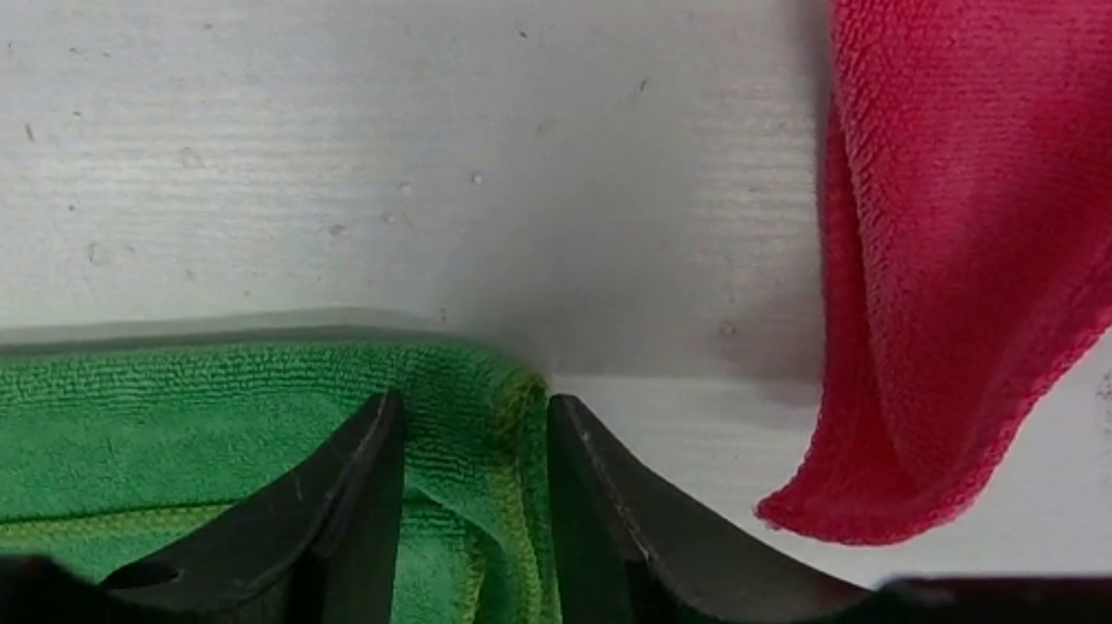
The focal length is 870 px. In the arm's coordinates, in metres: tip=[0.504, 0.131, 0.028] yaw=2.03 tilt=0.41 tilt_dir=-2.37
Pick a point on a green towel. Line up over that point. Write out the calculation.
Green towel: pixel (91, 447)
Spot straight below the gripper: (476, 395)
Offset right in the picture ≈ -0.081 m
Offset up in the picture ≈ -0.024 m
Picture right, in the arm's axes = (cos(yaw), sin(yaw)) = (cos(2.03), sin(2.03)) = (-0.443, 0.896)
Picture up, in the arm's axes = (-sin(yaw), cos(yaw)) = (-0.896, -0.443)
Move = offset right × picture right + offset up × picture up = -0.081 × (-0.443, 0.896) + (-0.024) × (-0.896, -0.443) = (0.057, -0.062) m
Target = tip + move = (0.504, 0.131) + (0.057, -0.062) = (0.561, 0.069) m
Distance to move = √(0.057² + (-0.062)²) = 0.084 m
Lined up already (within 0.02 m)? 0.084 ≥ 0.02, so no
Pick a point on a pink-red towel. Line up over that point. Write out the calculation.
Pink-red towel: pixel (992, 137)
Spot straight below the gripper: (476, 395)
Offset right in the picture ≈ 0.070 m
Offset up in the picture ≈ 0.052 m
Picture right, in the arm's axes = (cos(yaw), sin(yaw)) = (cos(2.03), sin(2.03)) = (-0.443, 0.896)
Picture up, in the arm's axes = (-sin(yaw), cos(yaw)) = (-0.896, -0.443)
Move = offset right × picture right + offset up × picture up = 0.070 × (-0.443, 0.896) + 0.052 × (-0.896, -0.443) = (-0.078, 0.040) m
Target = tip + move = (0.504, 0.131) + (-0.078, 0.040) = (0.426, 0.171) m
Distance to move = √((-0.078)² + 0.040²) = 0.088 m
Lined up already (within 0.02 m)? 0.088 ≥ 0.02, so no
